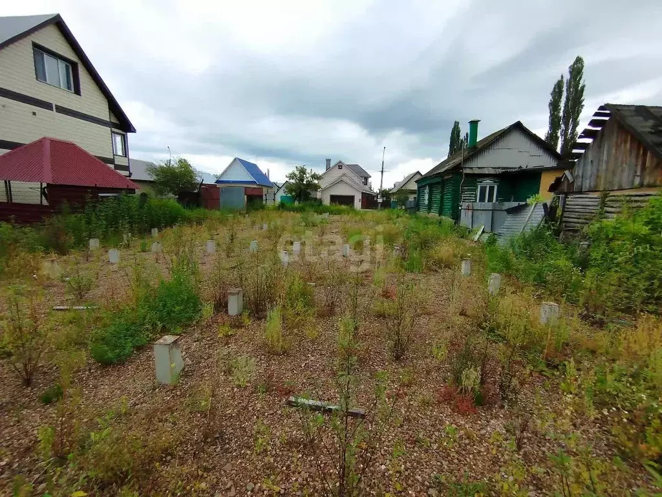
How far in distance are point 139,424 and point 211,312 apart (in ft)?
6.29

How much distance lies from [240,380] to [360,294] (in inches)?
108

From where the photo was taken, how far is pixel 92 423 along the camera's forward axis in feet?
7.77

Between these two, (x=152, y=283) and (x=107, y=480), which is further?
(x=152, y=283)

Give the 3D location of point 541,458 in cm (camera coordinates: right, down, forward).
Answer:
(154, 153, 213)

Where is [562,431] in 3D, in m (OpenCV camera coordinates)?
(1.87, 1.48, 2.35)

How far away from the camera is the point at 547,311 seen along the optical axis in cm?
368

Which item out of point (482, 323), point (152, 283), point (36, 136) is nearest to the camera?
point (482, 323)

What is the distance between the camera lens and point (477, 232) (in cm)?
1117

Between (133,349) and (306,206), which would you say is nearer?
(133,349)

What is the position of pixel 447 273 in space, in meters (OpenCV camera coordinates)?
(2.70, 0.58, 6.74)

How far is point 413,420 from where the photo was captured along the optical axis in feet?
8.20

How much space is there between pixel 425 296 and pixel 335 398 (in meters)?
2.88

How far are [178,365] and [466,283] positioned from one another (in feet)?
16.6

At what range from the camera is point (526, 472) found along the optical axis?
2029mm

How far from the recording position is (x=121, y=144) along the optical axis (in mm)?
16906

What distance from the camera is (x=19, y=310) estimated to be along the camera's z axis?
312cm

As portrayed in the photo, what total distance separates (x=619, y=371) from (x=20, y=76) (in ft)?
57.8

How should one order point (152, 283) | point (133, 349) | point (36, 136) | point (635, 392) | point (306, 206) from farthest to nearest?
point (306, 206), point (36, 136), point (152, 283), point (133, 349), point (635, 392)

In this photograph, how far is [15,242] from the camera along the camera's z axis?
24.0 feet

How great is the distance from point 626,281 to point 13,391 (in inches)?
315

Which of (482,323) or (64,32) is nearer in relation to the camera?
(482,323)

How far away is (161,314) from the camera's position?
4.03 metres
